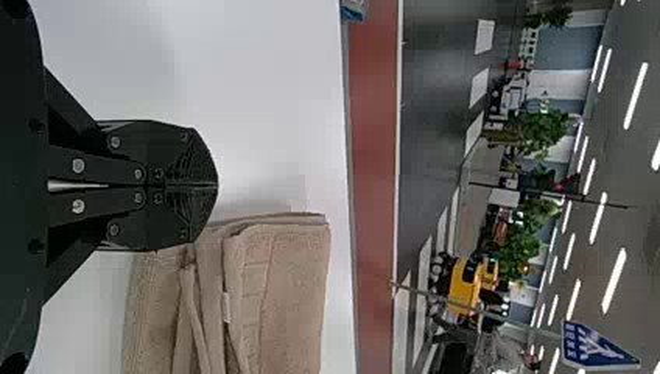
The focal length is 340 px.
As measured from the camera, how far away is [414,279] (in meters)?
4.611

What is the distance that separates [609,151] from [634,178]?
234.1cm

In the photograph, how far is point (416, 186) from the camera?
3.925m

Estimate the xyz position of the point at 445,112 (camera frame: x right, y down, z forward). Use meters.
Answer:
(1.602, -1.006, 4.657)

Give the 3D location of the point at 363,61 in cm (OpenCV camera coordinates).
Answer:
(22.4, -83.6, 226.8)

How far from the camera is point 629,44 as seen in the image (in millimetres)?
7781

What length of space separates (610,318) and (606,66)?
7965 millimetres

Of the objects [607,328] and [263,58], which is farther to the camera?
[607,328]

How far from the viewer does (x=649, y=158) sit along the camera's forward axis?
206.61 inches

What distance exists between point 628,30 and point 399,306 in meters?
9.139

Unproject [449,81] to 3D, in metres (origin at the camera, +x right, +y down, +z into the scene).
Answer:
(1.610, -1.406, 4.549)

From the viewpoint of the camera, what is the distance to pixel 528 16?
12.205 meters

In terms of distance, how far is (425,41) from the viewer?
3.370 meters

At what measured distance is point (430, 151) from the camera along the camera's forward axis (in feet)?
13.960

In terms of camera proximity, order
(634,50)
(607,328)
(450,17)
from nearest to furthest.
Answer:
(450,17) → (607,328) → (634,50)

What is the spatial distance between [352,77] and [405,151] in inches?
55.22

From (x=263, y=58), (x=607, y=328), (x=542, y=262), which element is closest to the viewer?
(x=263, y=58)

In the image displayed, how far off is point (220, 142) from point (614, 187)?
8.765m

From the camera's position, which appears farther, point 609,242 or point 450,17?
point 609,242

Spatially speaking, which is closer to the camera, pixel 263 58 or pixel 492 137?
pixel 263 58

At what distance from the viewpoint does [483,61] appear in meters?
6.785

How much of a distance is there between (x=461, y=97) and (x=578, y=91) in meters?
9.848

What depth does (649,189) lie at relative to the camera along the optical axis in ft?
16.384
